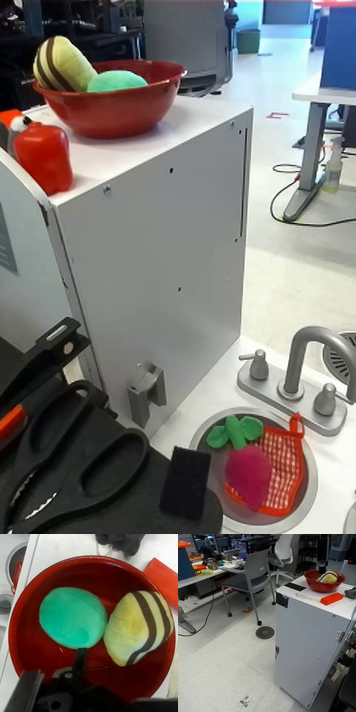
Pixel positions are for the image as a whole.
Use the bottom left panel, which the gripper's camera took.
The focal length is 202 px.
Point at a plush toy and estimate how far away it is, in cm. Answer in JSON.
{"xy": [131, 627], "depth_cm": 16.4}
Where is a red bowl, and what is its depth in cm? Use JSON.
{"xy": [21, 655], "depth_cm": 19.3}
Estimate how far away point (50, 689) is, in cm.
11.2
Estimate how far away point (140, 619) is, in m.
0.161
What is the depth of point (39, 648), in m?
0.216
